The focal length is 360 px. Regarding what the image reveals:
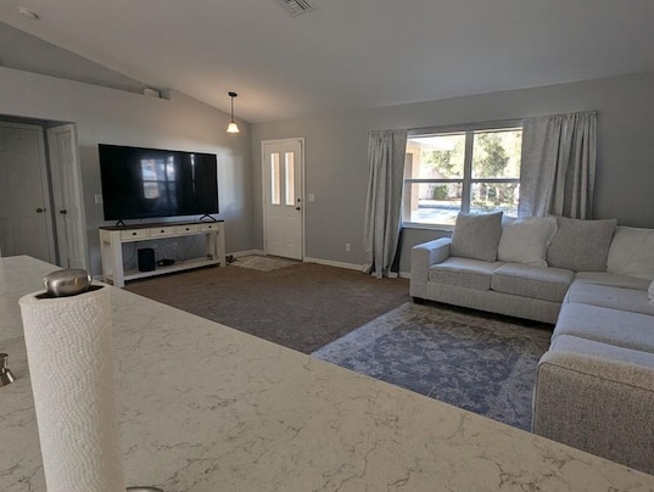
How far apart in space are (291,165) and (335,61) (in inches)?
91.5

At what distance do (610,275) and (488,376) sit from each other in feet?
5.36

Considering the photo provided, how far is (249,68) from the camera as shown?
426 centimetres

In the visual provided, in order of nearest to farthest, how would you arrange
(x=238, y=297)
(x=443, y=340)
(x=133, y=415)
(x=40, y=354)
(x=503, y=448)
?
(x=40, y=354), (x=503, y=448), (x=133, y=415), (x=443, y=340), (x=238, y=297)

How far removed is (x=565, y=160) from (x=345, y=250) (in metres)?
3.07

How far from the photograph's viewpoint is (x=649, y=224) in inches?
129

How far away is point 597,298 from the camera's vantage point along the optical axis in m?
2.34

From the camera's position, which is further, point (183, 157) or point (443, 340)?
point (183, 157)

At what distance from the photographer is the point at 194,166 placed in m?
5.28

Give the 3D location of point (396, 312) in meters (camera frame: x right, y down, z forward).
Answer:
(0.70, 0.66, 3.54)

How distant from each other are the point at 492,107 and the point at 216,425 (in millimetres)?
4362

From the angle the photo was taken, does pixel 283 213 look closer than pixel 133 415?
No

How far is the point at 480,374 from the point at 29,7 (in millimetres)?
5344

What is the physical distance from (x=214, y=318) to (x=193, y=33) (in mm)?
2883

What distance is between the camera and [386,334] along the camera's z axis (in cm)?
302

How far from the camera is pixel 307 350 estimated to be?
2.78 metres

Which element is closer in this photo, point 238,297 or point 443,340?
point 443,340

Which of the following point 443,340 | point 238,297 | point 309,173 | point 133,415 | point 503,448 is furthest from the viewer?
point 309,173

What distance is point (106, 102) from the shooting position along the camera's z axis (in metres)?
4.63

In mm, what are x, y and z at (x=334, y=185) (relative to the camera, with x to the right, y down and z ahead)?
(122, -933, 5447)

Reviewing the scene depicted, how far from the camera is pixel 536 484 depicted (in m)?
0.49

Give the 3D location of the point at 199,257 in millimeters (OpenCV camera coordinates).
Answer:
(-2035, 176, 5831)

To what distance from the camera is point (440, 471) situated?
520 mm
